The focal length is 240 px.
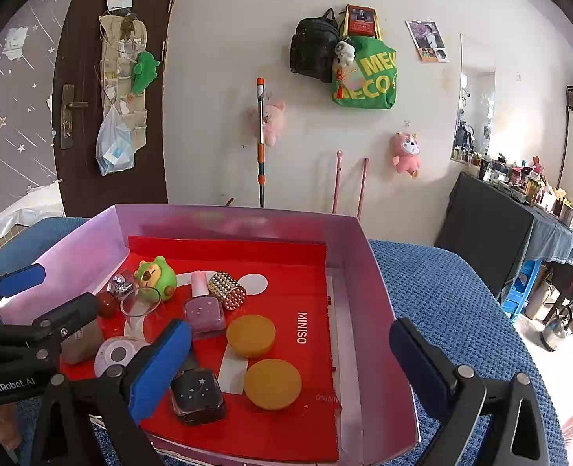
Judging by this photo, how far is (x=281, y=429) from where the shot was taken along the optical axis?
115 millimetres

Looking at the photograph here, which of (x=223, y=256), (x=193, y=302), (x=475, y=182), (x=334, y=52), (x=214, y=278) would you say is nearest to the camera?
(x=193, y=302)

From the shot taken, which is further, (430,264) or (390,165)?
(390,165)

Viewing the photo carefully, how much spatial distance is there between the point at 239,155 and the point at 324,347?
128.0 centimetres

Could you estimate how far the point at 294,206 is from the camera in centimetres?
140.0

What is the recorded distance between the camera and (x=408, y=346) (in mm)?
81

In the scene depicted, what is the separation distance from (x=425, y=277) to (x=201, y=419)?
290 millimetres

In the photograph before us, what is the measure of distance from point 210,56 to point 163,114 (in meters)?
0.450

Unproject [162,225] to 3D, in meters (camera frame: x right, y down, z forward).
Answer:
(-0.153, -0.012, 0.271)

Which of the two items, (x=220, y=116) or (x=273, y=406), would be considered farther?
(x=220, y=116)

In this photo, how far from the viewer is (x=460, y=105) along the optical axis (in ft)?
3.302

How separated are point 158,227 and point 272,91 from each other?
1.133 meters

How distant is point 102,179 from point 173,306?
0.999m

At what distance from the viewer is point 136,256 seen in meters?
0.272

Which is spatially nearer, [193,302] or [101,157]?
[193,302]

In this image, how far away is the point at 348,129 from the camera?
1.175m

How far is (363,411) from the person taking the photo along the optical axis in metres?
0.123

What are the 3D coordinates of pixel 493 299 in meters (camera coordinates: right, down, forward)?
(0.282, 0.083, 0.229)

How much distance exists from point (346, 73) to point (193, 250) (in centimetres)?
106.1

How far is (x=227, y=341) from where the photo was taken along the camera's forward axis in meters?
0.180

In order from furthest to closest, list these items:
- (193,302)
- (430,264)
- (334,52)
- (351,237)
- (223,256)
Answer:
(334,52)
(430,264)
(223,256)
(351,237)
(193,302)

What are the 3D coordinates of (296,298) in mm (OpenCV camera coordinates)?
(10, 62, 226)

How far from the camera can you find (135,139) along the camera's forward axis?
98.9 cm
